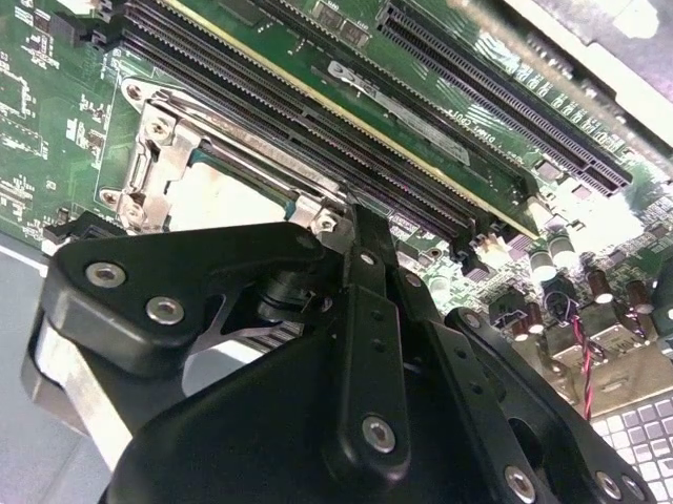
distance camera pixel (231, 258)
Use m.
0.091 m, roughly.
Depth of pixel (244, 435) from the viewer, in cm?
I'd estimate 6.1 cm.
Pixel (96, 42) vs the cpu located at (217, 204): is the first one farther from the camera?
no
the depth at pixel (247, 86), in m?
About 0.134 m from the camera.
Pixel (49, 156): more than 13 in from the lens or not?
no
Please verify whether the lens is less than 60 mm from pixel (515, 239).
no
